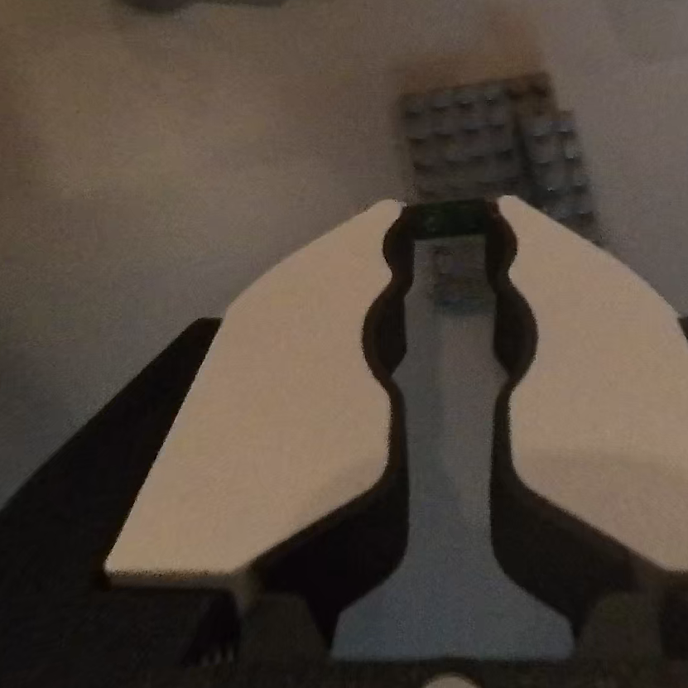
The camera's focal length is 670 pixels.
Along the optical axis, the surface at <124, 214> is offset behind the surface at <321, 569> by 119 millimetres.
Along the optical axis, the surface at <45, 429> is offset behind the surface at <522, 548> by 116 millimetres.
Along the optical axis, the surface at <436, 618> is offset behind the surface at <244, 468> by 110 millimetres.
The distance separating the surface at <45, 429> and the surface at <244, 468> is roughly 129 millimetres.
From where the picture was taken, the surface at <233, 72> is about 192 millimetres away.
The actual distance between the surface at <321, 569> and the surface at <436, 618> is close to 129 millimetres.
